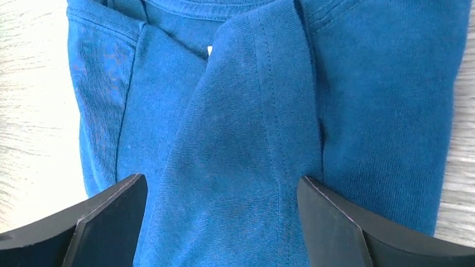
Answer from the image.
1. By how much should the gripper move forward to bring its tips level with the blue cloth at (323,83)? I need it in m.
0.023 m
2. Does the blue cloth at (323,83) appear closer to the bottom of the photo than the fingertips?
no
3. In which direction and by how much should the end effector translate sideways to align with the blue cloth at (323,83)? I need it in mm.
43 mm to the right
